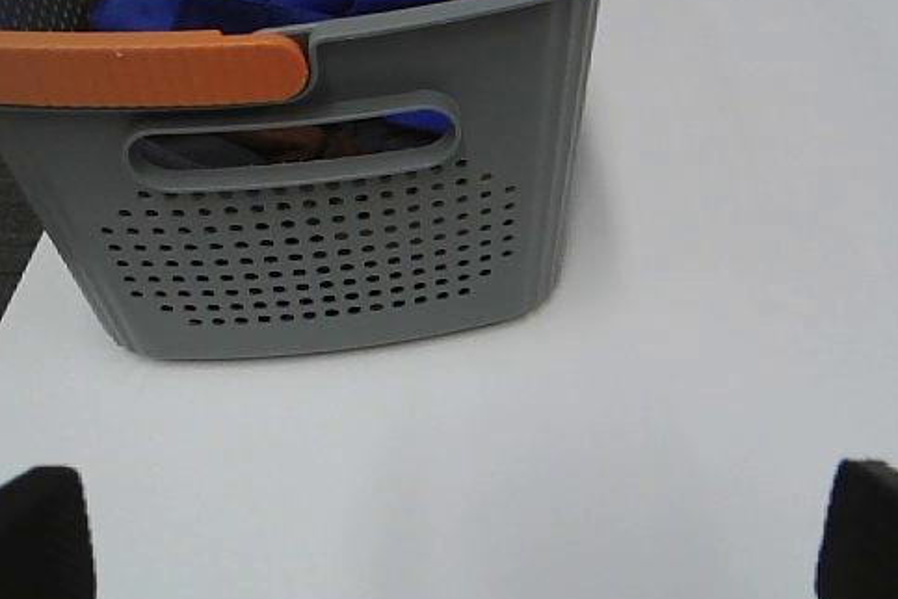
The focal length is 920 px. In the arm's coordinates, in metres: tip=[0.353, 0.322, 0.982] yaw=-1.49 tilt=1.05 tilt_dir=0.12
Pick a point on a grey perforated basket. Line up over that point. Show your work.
Grey perforated basket: pixel (330, 239)
Where the gripper would land: below the image
Offset right in the image ≈ -0.060 m
Offset up in the image ≈ 0.204 m
Image right, in the arm's axes = (cos(yaw), sin(yaw)) = (cos(-1.49), sin(-1.49)) = (0.081, -0.997)
Image up, in the arm's axes = (-sin(yaw), cos(yaw)) = (0.997, 0.081)
Move = offset right × image right + offset up × image up = -0.060 × (0.081, -0.997) + 0.204 × (0.997, 0.081) = (0.199, 0.076) m
Target = tip + move = (0.353, 0.322) + (0.199, 0.076) = (0.552, 0.398) m
Length of the move = √(0.199² + 0.076²) = 0.213 m
Lined up before the move (within 0.02 m)? 0.213 ≥ 0.02, so no
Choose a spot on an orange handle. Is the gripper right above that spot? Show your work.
Orange handle: pixel (92, 62)
Where the gripper would land: below the image
Offset right in the image ≈ -0.118 m
Offset up in the image ≈ 0.189 m
Image right, in the arm's axes = (cos(yaw), sin(yaw)) = (cos(-1.49), sin(-1.49)) = (0.081, -0.997)
Image up, in the arm's axes = (-sin(yaw), cos(yaw)) = (0.997, 0.081)
Move = offset right × image right + offset up × image up = -0.118 × (0.081, -0.997) + 0.189 × (0.997, 0.081) = (0.179, 0.133) m
Target = tip + move = (0.353, 0.322) + (0.179, 0.133) = (0.532, 0.455) m
Length of the move = √(0.179² + 0.133²) = 0.223 m
Lined up (within 0.02 m)? 0.223 ≥ 0.02, so no
